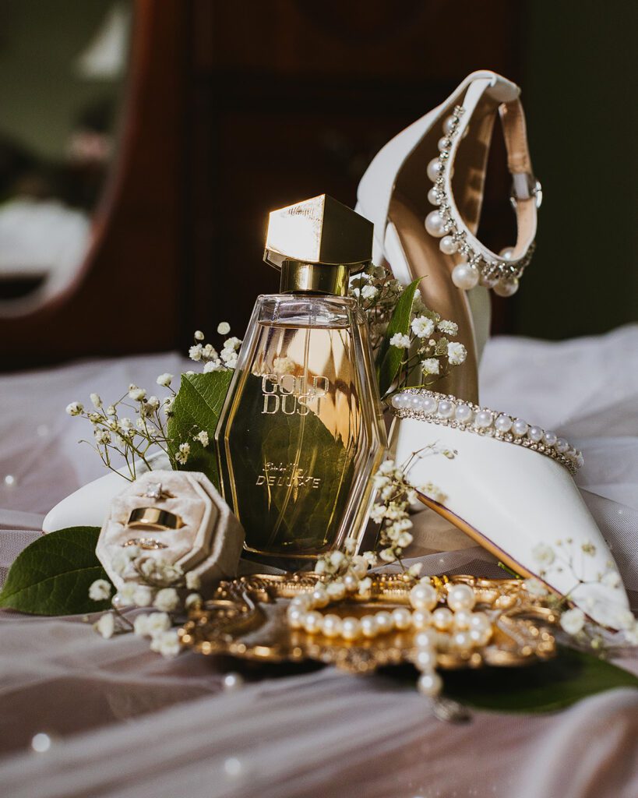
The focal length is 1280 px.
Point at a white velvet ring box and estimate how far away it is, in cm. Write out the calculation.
Position in the image: (181, 542)
Opposite edges: (108, 513), (242, 538)
Apparent span = sqrt((242 - 108)**2 + (538 - 513)**2) = 136 px
True span ~ 5.0 cm
Distance from the camera = focal length * true span / apparent span = 1280 * 5.0 / 136 = 47.1 cm
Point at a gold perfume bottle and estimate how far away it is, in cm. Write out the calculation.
Position in the image: (304, 393)
Opposite edges: (292, 556), (324, 195)
Apparent span = sqrt((324 - 292)**2 + (556 - 195)**2) = 362 px
True span ~ 15.1 cm
Distance from the camera = focal length * true span / apparent span = 1280 * 15.1 / 362 = 53.4 cm
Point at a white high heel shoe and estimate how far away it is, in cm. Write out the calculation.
Position in the image: (453, 263)
Opposite edges: (425, 114), (593, 618)
Apparent span = sqrt((593 - 425)**2 + (618 - 114)**2) = 531 px
True span ~ 24.7 cm
Distance from the camera = focal length * true span / apparent span = 1280 * 24.7 / 531 = 59.5 cm
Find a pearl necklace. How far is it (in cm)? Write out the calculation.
Position in the image: (404, 620)
Opposite edges: (287, 613), (492, 633)
Apparent span = sqrt((492 - 287)**2 + (633 - 613)**2) = 206 px
True span ~ 7.1 cm
Distance from the camera = focal length * true span / apparent span = 1280 * 7.1 / 206 = 44.1 cm
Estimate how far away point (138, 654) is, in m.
0.45
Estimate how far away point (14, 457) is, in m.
0.76
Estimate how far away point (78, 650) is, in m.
0.45
